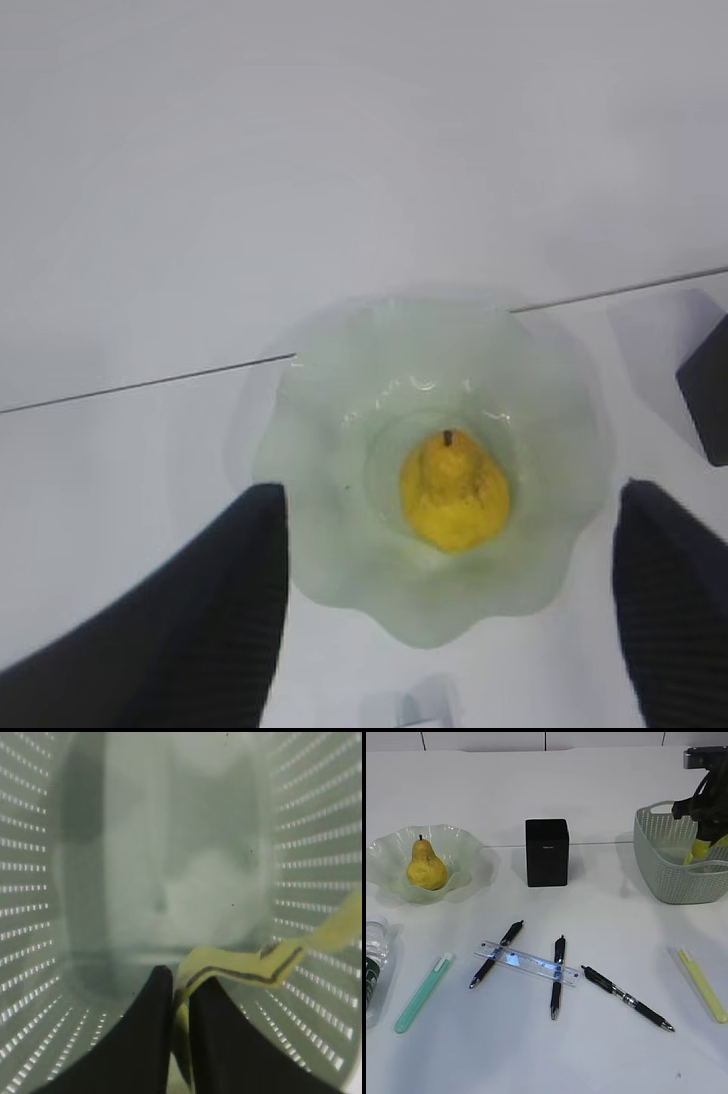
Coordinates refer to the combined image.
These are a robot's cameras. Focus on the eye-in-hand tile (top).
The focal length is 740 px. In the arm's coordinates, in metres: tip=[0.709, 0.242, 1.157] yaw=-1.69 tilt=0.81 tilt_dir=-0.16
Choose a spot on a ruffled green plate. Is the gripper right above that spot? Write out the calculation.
Ruffled green plate: pixel (331, 576)
Spot straight below the gripper: (414, 648)
Gap right in the picture ~ -0.050 m
Gap up in the picture ~ 0.038 m
Picture right, in the arm's axes = (cos(yaw), sin(yaw)) = (cos(-1.69), sin(-1.69)) = (-0.119, -0.993)
Picture up, in the arm's axes = (-sin(yaw), cos(yaw)) = (0.993, -0.119)
Move = gap right * picture right + gap up * picture up = -0.050 * (-0.119, -0.993) + 0.038 * (0.993, -0.119) = (0.044, 0.045) m
Goal = tip + move = (0.709, 0.242) + (0.044, 0.045) = (0.753, 0.287) m
Distance to move = sqrt(0.044**2 + 0.045**2) = 0.063 m
Lined up (within 0.02 m)? 0.063 >= 0.02, so no
